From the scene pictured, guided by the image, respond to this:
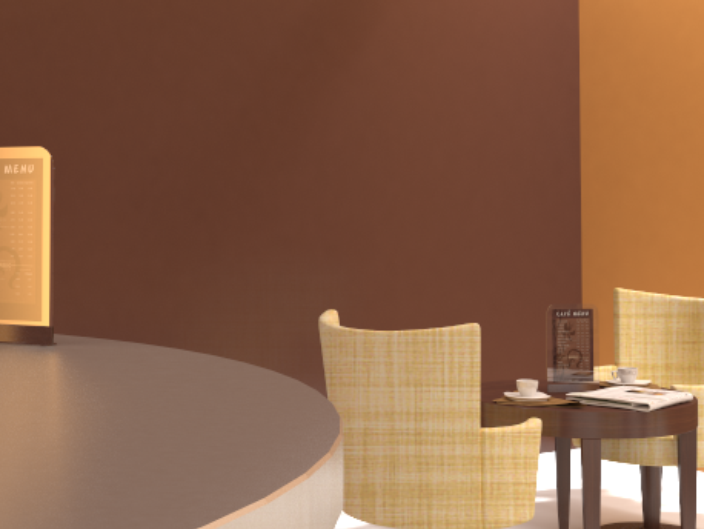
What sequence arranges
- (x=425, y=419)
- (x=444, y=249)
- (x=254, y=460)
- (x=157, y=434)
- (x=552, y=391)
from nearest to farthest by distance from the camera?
1. (x=254, y=460)
2. (x=157, y=434)
3. (x=425, y=419)
4. (x=552, y=391)
5. (x=444, y=249)

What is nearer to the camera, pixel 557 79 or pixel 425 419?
pixel 425 419

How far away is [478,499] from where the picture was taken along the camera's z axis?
177 inches

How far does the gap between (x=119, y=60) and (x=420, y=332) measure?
1.91 m

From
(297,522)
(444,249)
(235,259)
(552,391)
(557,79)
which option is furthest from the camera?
(557,79)

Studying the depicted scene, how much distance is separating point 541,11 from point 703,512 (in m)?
2.63

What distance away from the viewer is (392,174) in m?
6.63

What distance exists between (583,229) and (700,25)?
1.28 metres

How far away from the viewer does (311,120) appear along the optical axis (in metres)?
6.28

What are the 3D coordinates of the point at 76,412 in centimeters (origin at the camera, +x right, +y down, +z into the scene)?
(-39, 21, 192)

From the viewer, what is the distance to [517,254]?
718 centimetres

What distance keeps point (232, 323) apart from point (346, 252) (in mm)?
742

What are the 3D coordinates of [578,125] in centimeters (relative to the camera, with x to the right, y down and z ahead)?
(121, -75, 743)

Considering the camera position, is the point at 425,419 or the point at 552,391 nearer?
the point at 425,419

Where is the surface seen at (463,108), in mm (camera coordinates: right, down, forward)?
(561, -789, 6921)

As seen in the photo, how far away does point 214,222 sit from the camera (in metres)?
5.91

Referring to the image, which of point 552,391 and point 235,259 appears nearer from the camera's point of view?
point 552,391

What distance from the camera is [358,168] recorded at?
649 centimetres

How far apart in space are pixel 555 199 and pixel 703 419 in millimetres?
1977

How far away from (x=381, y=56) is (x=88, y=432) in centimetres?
498

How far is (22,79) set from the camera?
5.11 metres

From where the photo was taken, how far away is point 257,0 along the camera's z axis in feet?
19.8

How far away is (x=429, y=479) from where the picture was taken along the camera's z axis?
176 inches
